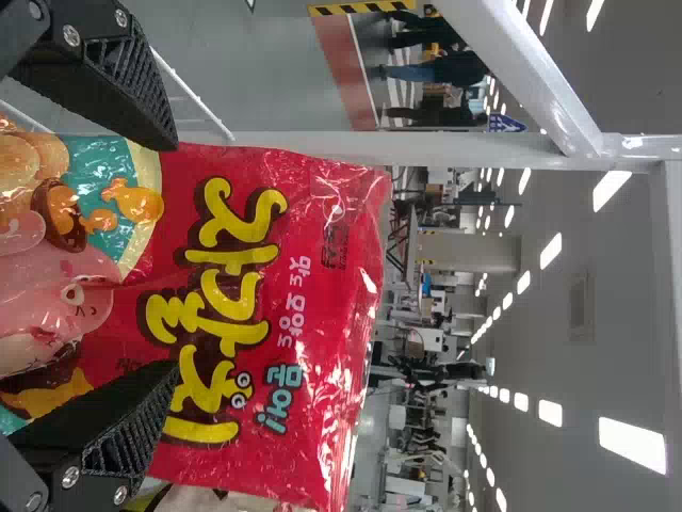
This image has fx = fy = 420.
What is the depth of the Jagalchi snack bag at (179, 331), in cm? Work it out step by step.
Real size ≈ 15.7 cm
Edges: (167, 479), (196, 145)
Apparent size = √((196 − 167)² + (479 − 145)²) = 335 px
Distance from the camera = focal length × real size / apparent size = 420 × 15.7 / 335 = 19.7 cm
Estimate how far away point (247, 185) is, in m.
0.206
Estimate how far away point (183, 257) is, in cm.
19.3
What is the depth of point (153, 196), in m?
0.204
